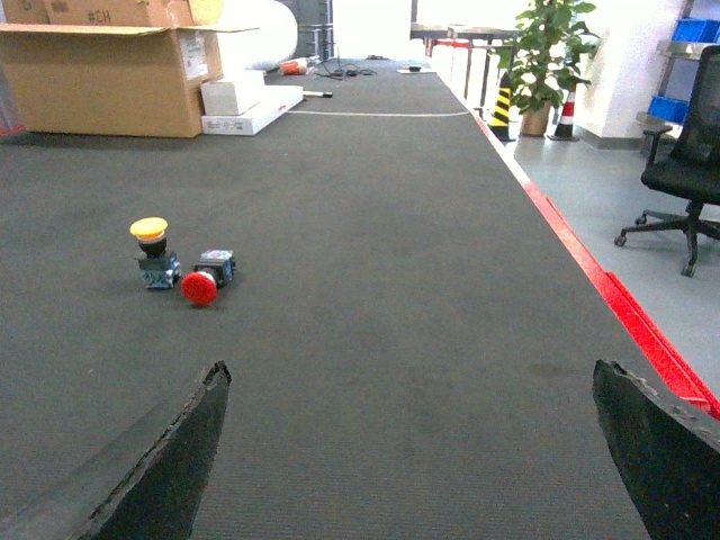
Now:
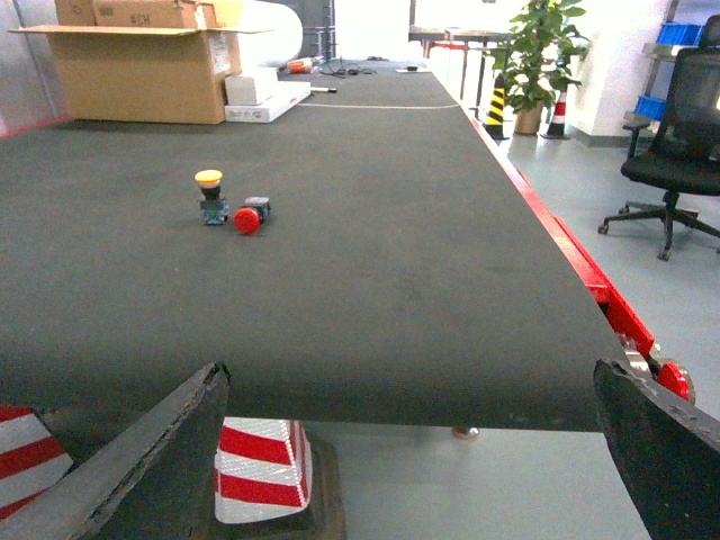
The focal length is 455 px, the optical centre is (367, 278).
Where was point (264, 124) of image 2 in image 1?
[247, 137]
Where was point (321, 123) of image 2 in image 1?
[312, 135]
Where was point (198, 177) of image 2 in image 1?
[136, 229]
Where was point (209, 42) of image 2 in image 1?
[181, 42]
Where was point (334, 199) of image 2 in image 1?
[321, 246]
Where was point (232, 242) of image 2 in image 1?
[178, 320]
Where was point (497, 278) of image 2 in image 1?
[546, 385]
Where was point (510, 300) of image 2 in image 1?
[570, 432]
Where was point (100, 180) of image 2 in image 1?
[32, 217]
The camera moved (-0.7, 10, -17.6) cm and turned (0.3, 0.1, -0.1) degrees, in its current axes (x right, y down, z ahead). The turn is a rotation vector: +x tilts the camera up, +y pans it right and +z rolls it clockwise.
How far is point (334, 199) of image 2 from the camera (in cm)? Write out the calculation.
In image 1: (321, 246)
Lens distortion: small
Corrected for the turn = (321, 246) rotated by (-0.3, -0.1, 0.1) degrees = (320, 248)
Shift in y = 248 - 199 = 49 px
Pixels from centre = 248 - 278 = -30 px
Depth = (focal length × move down - pixels from centre × move ahead) / shift = (455 × 10 - (-30) × (-17.6)) / 49 = (4550 - 528) / 49 = 4022 / 49 = 82.1 cm
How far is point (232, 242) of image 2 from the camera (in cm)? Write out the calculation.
In image 1: (178, 320)
Lens distortion: small
Corrected for the turn = (178, 320) rotated by (-0.3, -0.1, 0.1) degrees = (177, 322)
Shift in y = 322 - 242 = 80 px
Pixels from centre = 322 - 278 = 44 px
Depth = (focal length × move down - pixels from centre × move ahead) / shift = (455 × 10 - 44 × (-17.6)) / 80 = (4550 - (-774.4)) / 80 = 5324.4 / 80 = 66.6 cm
